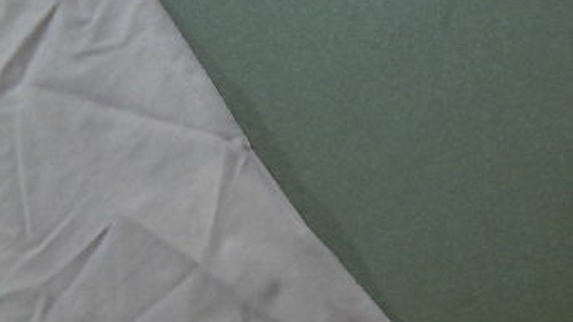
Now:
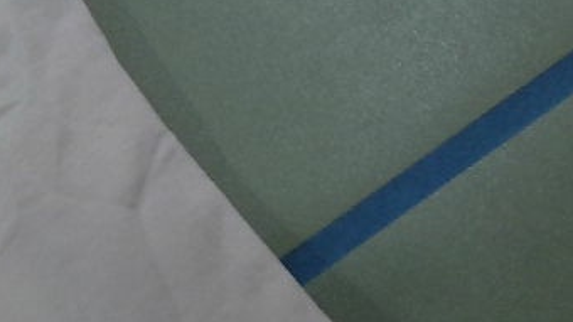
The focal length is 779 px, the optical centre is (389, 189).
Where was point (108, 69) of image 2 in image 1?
out of view
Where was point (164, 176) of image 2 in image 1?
out of view
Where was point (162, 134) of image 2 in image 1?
out of view
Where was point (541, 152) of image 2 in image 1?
out of view
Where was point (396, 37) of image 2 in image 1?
out of view
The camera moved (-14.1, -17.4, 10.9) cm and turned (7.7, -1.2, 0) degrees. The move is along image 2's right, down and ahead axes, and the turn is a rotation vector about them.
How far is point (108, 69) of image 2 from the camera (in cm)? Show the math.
In image 1: out of view, so can't triangulate
Estimated depth ≈ 23.8 cm
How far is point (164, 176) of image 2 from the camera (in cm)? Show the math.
In image 1: out of view, so can't triangulate
Estimated depth ≈ 21.9 cm
